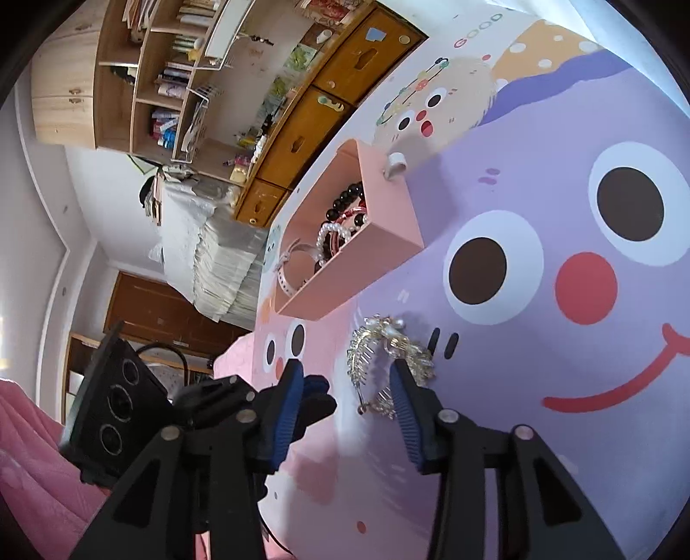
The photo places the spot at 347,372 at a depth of 21.7 centimeters.
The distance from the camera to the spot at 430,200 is 18.3 centimeters.
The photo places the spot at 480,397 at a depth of 11.8 centimeters.
